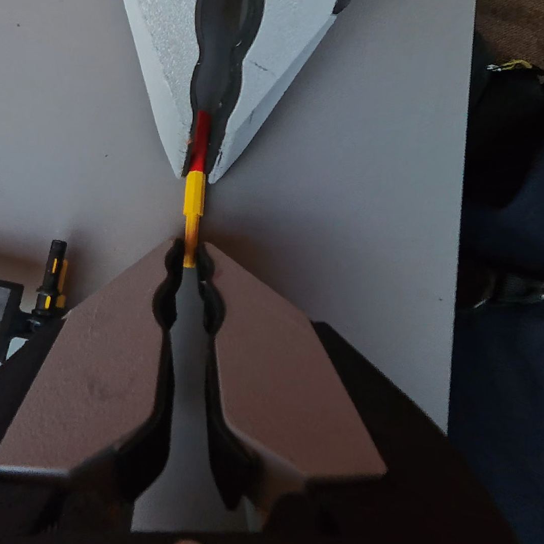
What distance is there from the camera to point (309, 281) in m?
0.169

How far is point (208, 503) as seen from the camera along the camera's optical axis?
14.2 centimetres

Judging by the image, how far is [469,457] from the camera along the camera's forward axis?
240mm

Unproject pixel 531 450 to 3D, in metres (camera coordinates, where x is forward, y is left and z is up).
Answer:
(0.220, -0.118, -0.085)

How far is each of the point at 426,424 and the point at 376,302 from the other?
0.103 m

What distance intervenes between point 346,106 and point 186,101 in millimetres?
85

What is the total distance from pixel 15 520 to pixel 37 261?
3.95 inches

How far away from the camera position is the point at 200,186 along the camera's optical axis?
0.149 metres

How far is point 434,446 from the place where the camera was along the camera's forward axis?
0.243ft

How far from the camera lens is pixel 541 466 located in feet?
0.713

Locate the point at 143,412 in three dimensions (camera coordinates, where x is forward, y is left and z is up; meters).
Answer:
(0.070, 0.024, -0.025)

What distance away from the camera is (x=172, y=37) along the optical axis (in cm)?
11.6

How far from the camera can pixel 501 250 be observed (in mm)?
240

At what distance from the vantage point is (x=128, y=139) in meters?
0.149

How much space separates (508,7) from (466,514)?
152.8cm

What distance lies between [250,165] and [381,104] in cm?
6.9

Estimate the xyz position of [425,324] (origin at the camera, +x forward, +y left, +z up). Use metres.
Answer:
(0.186, -0.061, -0.022)
